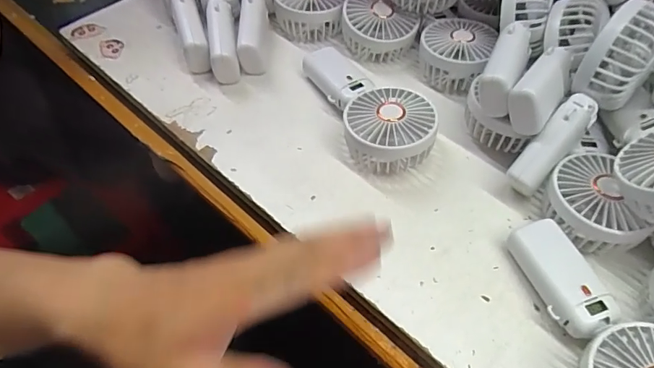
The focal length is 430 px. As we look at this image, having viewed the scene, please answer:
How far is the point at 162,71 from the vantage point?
1.672ft

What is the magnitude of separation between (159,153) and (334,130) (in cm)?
19.1

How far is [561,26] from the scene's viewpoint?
395 millimetres

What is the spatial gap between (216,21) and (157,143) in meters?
0.145

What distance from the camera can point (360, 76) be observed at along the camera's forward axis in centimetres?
44.2

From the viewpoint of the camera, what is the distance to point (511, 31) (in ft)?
1.271

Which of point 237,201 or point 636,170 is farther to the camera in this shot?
point 237,201

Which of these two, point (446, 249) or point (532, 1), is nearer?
point (446, 249)

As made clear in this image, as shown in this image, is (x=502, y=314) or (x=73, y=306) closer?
(x=73, y=306)

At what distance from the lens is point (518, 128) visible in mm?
367

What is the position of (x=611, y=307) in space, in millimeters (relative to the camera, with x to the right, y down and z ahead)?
(202, 88, 286)

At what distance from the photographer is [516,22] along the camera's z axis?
0.397 meters

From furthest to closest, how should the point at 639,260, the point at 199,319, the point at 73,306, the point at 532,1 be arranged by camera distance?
the point at 532,1, the point at 639,260, the point at 73,306, the point at 199,319

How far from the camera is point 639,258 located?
0.342 m

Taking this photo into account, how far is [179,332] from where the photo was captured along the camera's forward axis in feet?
0.719

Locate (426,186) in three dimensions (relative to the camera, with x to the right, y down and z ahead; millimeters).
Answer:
(94, 2, 395)

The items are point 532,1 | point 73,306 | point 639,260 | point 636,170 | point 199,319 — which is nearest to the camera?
point 199,319

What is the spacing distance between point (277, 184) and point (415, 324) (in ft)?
0.576

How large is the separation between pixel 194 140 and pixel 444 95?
0.272m

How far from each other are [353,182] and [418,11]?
22.1 centimetres

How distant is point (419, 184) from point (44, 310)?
0.970 ft

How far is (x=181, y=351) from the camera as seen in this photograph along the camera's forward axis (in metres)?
0.216

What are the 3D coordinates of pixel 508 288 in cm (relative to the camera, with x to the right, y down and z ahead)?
(14.7, 8.4, 33.0)
